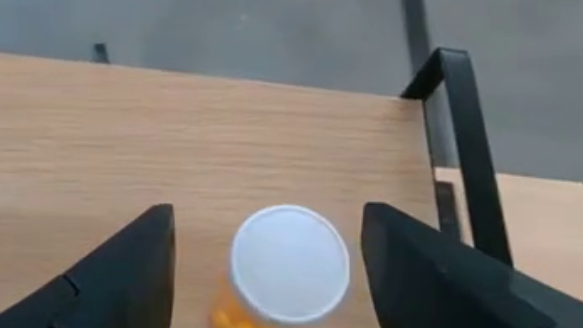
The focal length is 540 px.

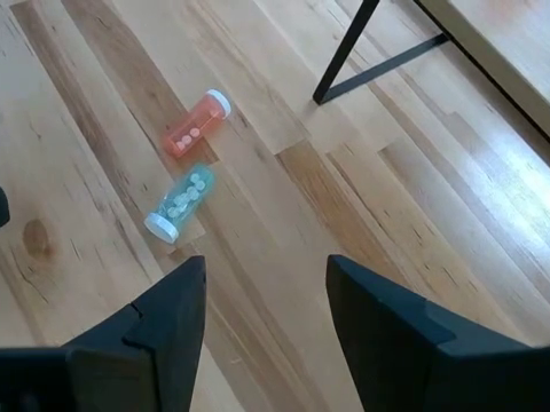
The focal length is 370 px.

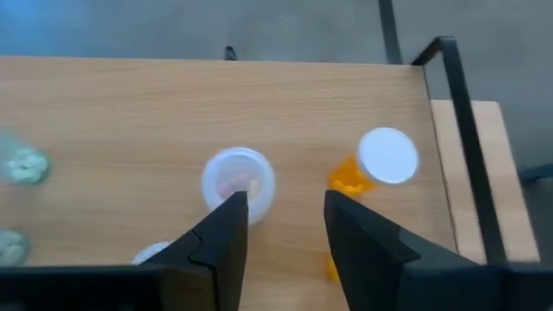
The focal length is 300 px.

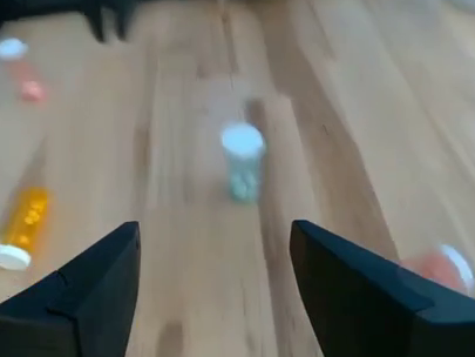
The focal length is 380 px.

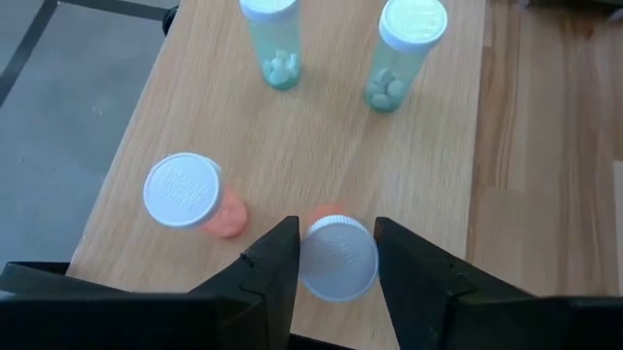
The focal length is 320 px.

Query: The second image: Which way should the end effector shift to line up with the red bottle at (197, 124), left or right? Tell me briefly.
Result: Left.
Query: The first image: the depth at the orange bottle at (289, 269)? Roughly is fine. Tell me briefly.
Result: Around 115 mm.
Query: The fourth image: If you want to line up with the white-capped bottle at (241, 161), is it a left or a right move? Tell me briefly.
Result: Right.
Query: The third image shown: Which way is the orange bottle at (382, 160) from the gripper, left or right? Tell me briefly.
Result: It's right for the orange bottle at (382, 160).
